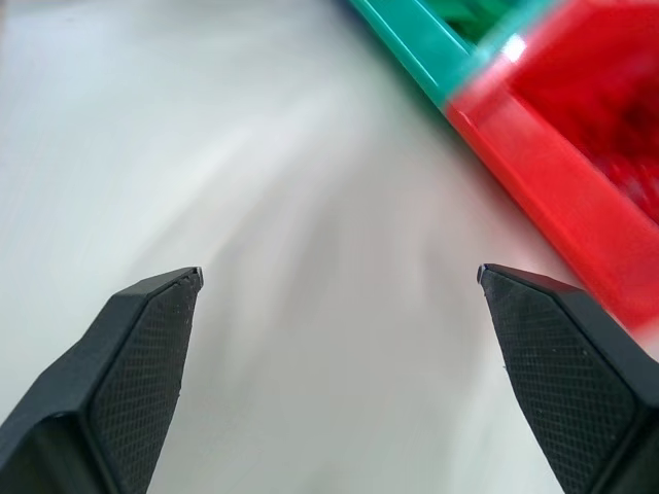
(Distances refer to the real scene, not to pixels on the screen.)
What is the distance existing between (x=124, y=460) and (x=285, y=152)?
0.141m

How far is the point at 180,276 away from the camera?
9.3 cm

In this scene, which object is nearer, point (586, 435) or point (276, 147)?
point (586, 435)

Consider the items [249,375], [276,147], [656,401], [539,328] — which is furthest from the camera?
[276,147]

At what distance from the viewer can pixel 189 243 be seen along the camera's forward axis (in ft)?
0.496

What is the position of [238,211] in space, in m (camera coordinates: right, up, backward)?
(-0.034, 0.014, -0.162)

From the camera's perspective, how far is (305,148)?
0.185m

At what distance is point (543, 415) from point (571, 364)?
1.4 centimetres

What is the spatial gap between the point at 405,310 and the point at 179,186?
10.1 centimetres

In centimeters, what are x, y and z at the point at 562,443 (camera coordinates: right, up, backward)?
(4.1, -3.4, -6.9)

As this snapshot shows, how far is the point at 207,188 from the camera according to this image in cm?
16.5

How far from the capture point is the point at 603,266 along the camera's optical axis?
15.7 centimetres

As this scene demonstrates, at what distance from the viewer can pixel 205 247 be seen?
5.96 inches

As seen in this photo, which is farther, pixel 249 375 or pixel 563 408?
pixel 249 375

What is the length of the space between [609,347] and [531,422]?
0.084ft

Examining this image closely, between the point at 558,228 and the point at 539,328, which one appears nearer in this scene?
the point at 539,328

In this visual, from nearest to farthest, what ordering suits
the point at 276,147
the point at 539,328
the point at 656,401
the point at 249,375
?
the point at 656,401 → the point at 539,328 → the point at 249,375 → the point at 276,147

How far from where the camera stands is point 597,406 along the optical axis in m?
0.062

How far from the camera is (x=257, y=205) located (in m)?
0.165

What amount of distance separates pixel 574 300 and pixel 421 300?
0.283ft

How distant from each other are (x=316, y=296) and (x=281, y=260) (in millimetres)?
19

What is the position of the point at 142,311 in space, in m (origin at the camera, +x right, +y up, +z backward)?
(-0.032, -0.011, -0.071)

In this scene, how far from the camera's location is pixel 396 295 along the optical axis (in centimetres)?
15.7
